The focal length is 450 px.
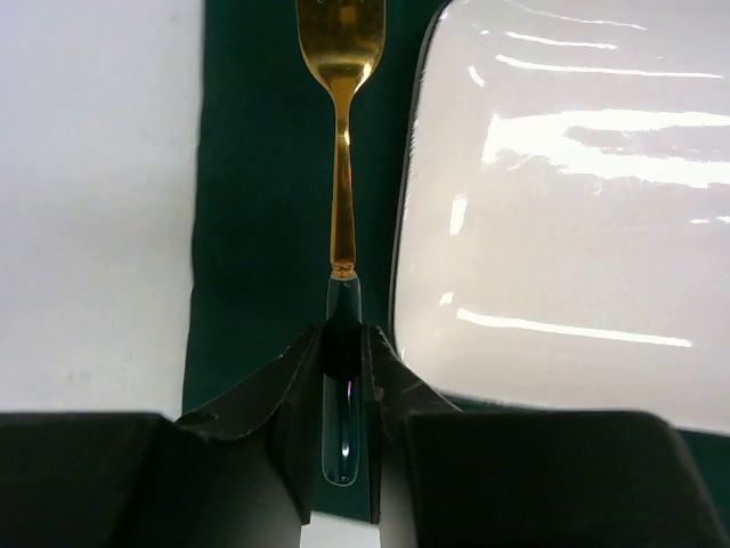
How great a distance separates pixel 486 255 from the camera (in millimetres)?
184

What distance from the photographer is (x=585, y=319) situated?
0.185 meters

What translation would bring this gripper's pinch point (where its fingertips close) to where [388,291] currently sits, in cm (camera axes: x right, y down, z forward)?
(1.5, -1.1, 5.3)

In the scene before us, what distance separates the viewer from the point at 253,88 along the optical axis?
19.0 centimetres

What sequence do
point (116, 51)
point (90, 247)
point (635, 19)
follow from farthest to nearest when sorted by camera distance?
point (90, 247) → point (116, 51) → point (635, 19)

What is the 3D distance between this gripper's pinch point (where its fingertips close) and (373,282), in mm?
57

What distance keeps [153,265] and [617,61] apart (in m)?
0.221

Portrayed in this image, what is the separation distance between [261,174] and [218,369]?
0.316ft

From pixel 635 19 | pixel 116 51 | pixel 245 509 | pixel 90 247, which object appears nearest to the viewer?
pixel 245 509

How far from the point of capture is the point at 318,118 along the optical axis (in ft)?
0.629

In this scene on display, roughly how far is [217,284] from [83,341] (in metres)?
0.090

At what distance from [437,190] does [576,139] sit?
0.192ft

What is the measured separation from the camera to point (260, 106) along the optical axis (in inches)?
7.55

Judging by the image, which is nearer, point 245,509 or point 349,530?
point 245,509

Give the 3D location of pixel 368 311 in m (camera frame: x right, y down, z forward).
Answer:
(0.000, 0.014, 0.205)

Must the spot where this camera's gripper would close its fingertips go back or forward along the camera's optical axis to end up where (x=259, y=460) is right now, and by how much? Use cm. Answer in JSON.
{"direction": "back", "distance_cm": 10.1}

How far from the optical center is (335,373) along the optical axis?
0.137 meters

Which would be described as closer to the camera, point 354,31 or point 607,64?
point 354,31

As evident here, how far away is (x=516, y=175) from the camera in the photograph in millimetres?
178

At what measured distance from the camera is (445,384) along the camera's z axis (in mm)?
183

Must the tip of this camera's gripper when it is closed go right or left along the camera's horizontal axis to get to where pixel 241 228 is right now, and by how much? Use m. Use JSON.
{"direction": "left", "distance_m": 0.052}

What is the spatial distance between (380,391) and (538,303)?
0.400ft

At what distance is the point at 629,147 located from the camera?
17.3 centimetres

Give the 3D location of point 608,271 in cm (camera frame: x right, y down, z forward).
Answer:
(9.9, -0.4, 18.2)

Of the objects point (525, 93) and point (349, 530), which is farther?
point (349, 530)

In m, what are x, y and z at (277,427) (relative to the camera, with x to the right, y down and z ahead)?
(-0.013, 0.022, 0.066)

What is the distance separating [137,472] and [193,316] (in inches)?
7.81
